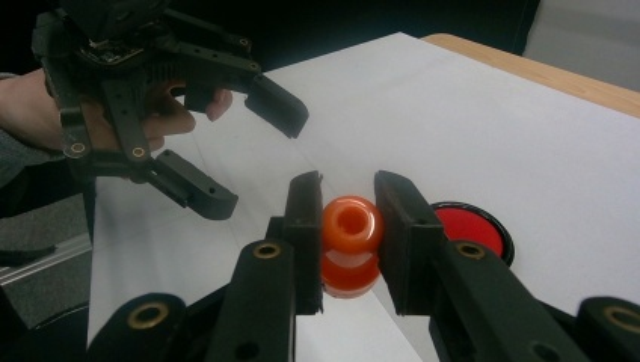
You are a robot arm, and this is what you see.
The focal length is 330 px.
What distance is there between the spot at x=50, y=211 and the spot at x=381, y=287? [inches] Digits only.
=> 66.9
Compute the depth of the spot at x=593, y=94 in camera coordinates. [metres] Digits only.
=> 0.388
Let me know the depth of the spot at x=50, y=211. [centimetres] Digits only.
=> 141.0
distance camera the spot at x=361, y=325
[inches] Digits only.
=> 7.7
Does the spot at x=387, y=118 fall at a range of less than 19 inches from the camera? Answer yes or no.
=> Yes.
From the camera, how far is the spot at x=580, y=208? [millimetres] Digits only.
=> 242
